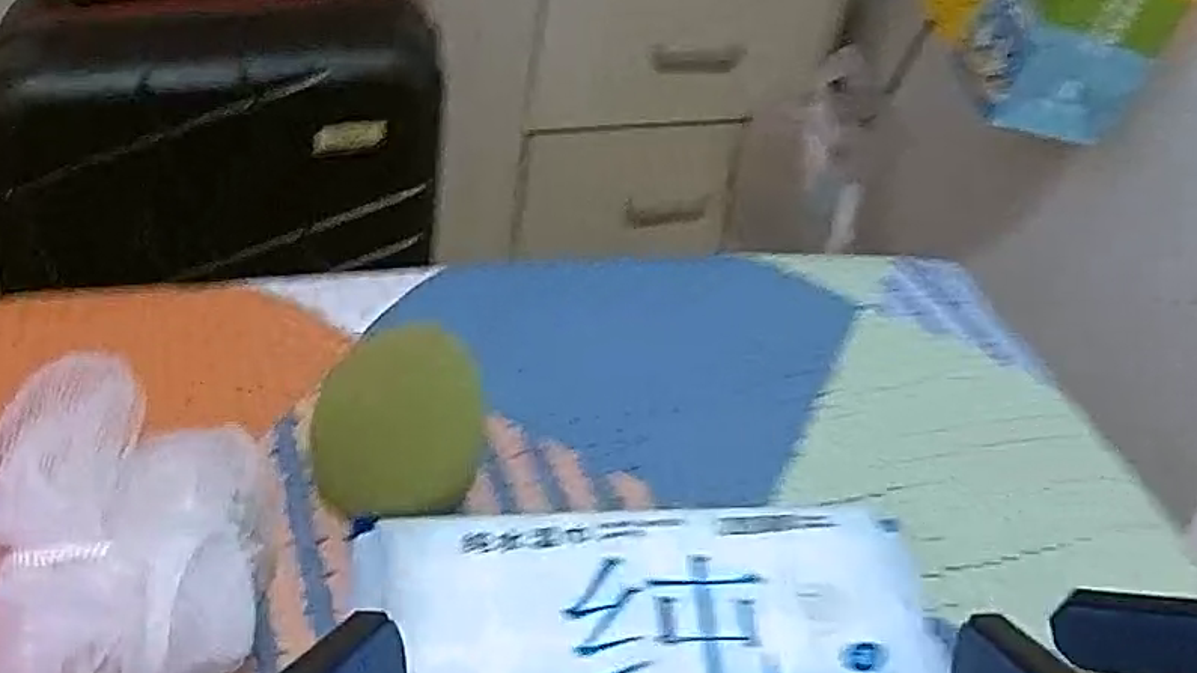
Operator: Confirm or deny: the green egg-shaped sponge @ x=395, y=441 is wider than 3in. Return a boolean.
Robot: false
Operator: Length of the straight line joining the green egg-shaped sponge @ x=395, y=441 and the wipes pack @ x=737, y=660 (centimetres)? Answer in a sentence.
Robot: Going straight from the green egg-shaped sponge @ x=395, y=441 to the wipes pack @ x=737, y=660 covers 8.7cm.
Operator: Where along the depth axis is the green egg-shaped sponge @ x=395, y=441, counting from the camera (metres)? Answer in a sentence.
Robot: The range from the camera to the green egg-shaped sponge @ x=395, y=441 is 0.240m.
